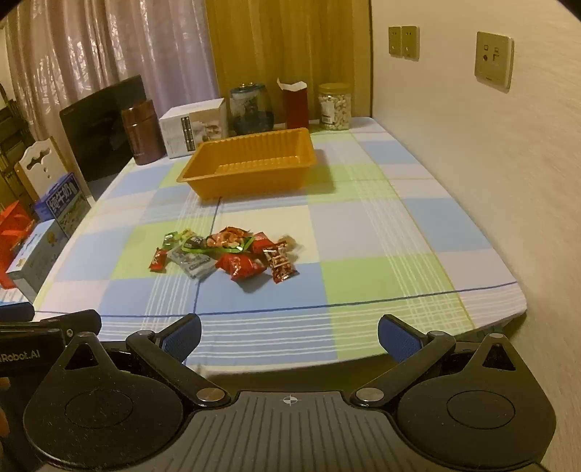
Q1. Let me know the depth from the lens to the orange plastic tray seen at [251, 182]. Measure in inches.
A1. approx. 20.0 in

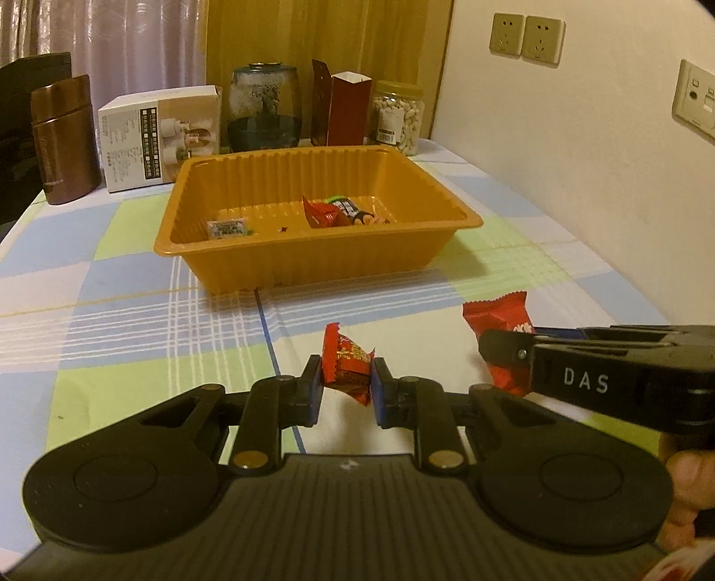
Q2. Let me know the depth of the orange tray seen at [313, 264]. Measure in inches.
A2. approx. 10.6 in

